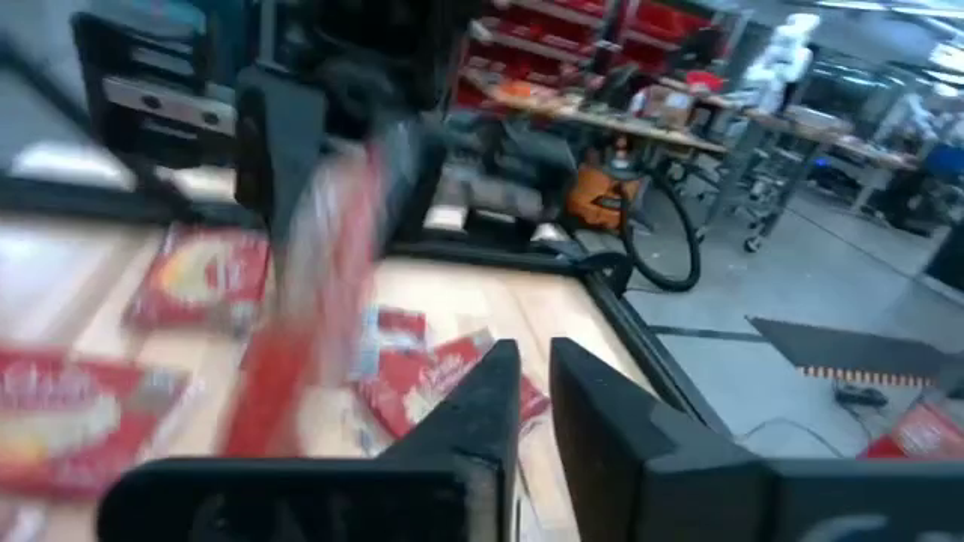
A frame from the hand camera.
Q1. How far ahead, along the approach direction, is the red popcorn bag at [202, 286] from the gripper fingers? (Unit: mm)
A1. 323 millimetres

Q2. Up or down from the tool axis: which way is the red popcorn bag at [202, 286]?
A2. down

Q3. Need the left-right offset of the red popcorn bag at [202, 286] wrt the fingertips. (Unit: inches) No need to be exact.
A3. left 11 inches

